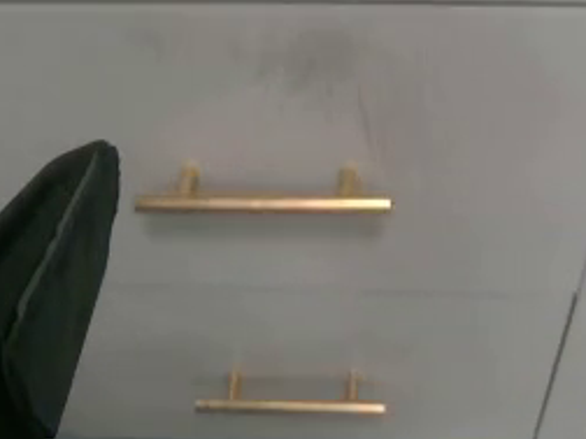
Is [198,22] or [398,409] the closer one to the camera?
[198,22]

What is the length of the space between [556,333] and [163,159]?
0.303m

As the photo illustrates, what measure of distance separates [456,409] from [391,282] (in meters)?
0.176

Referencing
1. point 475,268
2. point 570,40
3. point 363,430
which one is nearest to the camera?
point 570,40

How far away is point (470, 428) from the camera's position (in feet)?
2.103

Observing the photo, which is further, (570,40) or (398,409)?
(398,409)

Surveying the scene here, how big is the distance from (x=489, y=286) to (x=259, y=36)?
0.240m

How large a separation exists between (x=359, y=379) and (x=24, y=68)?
34.1cm

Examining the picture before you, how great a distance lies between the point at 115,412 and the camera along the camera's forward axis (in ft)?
2.202

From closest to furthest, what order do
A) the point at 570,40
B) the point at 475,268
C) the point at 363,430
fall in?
the point at 570,40 → the point at 475,268 → the point at 363,430

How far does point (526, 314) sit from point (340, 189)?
17.6 cm

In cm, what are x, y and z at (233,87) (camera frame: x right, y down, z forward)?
(-3.1, -7.0, 40.2)

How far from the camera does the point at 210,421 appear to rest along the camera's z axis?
665 millimetres

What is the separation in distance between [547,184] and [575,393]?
0.789 feet

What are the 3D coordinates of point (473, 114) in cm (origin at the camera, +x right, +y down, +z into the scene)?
(9.7, -5.6, 39.9)

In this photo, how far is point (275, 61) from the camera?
386 mm

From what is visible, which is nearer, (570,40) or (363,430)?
(570,40)

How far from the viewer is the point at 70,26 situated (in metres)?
0.383

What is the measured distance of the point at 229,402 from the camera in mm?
595

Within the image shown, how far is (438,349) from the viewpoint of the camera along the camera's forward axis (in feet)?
1.838

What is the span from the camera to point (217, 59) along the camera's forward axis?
38.9 cm

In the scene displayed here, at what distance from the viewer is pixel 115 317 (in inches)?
22.17

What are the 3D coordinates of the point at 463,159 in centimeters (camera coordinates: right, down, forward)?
(9.7, -3.4, 42.3)
